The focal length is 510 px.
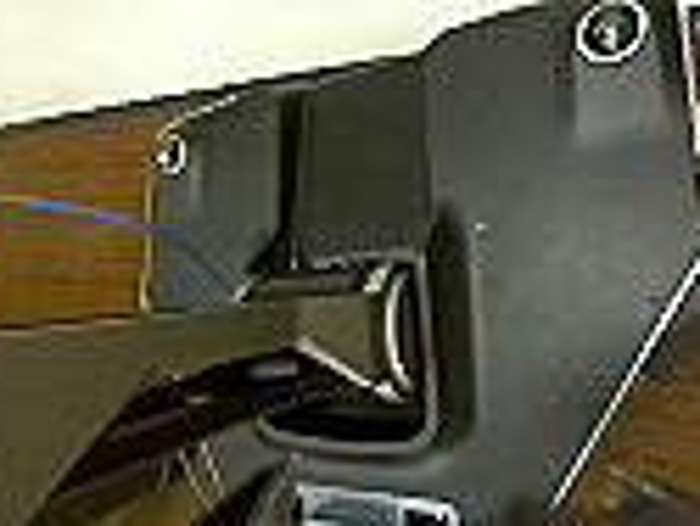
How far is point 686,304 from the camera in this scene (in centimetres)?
37.4

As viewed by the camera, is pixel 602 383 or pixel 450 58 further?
pixel 450 58

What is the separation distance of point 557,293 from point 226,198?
16.16 inches

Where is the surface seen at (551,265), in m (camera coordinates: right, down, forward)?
(0.173, 0.002, 0.423)

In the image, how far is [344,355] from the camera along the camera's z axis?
38.1 centimetres

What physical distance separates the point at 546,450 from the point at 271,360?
23.5cm

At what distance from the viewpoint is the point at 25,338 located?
200 mm

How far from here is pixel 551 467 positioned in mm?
402

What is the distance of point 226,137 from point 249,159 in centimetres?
5.4

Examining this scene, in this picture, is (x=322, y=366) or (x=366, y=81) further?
(x=366, y=81)

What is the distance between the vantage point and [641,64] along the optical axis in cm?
40.4

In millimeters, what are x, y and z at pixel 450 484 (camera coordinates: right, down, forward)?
(89, 196, 442)

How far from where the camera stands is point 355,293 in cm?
40.8

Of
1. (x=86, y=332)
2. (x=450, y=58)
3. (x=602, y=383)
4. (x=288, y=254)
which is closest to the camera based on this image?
(x=86, y=332)

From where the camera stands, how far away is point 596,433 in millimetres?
383

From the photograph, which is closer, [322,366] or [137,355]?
[137,355]

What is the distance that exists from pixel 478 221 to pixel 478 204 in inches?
0.63

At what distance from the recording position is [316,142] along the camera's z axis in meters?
0.63

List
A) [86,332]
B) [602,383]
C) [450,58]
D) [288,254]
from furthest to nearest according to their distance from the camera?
[288,254]
[450,58]
[602,383]
[86,332]

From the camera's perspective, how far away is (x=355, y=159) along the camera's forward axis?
23.12 inches

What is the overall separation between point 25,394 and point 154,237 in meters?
0.50

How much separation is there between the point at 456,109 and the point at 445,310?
0.20 meters

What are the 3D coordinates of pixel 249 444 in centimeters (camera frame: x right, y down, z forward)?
(-11.2, 20.6, 58.0)
